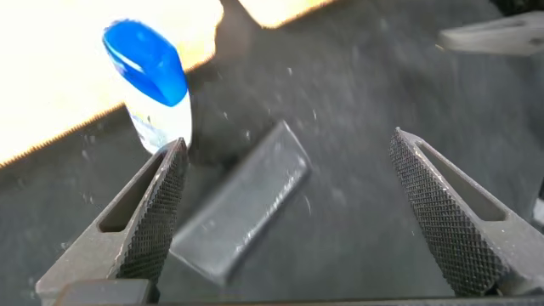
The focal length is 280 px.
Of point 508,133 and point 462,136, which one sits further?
point 508,133

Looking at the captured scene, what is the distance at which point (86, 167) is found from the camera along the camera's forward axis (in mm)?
280

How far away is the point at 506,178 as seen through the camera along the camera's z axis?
17.27 inches

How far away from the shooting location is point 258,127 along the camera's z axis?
34.9 centimetres

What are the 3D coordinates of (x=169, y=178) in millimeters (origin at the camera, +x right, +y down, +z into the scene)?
(-37, 10, 104)

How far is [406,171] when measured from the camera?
0.108m

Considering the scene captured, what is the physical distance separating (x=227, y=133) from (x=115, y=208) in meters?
0.257

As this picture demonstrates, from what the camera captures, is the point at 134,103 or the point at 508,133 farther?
the point at 508,133

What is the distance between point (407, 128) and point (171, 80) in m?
0.366

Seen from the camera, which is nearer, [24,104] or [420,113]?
[24,104]

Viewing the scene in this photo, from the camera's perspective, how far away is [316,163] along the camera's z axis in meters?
0.355

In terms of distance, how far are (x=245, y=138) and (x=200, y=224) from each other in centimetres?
12.3

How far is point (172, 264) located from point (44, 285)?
0.759 ft

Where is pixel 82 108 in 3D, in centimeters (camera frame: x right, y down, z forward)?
(-19.2, -4.6, 28.4)

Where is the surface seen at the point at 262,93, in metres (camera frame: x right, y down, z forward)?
(-0.006, -0.077, 0.366)

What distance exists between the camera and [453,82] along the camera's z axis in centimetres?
47.9

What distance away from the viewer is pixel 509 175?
1.454 feet

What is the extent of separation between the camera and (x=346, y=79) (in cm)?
41.4

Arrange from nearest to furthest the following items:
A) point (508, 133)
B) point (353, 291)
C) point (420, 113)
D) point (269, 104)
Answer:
point (353, 291) → point (269, 104) → point (420, 113) → point (508, 133)

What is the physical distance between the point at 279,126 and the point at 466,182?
237 millimetres

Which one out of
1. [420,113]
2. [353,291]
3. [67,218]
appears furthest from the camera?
[420,113]

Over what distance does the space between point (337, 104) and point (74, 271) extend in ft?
1.229

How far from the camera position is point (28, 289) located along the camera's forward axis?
238 mm
